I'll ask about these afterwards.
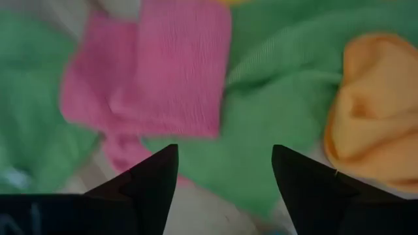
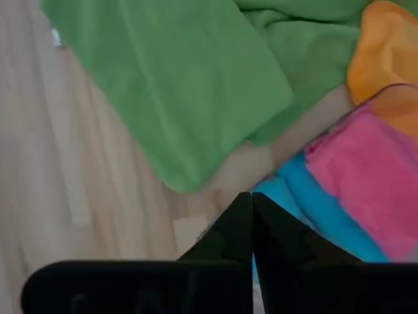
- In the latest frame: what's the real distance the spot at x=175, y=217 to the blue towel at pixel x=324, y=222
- Approx. 6.9 inches.
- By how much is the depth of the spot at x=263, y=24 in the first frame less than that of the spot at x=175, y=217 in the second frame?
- 4.1 inches.
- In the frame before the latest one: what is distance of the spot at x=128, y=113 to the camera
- Approx. 8.0 inches.
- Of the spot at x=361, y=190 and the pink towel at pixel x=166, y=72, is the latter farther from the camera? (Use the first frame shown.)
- Yes.
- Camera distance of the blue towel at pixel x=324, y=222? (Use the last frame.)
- Approx. 12.3 inches.
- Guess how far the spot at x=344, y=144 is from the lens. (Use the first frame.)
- Approx. 8.3 inches.
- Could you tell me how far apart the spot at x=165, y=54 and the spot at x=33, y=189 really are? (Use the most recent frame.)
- Approx. 8.9 inches.
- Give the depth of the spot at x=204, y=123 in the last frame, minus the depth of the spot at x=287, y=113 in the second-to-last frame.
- 4.1 inches.
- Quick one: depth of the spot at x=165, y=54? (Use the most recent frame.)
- Approx. 13.0 inches.
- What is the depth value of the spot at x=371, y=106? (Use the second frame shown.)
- Approx. 10.2 inches.
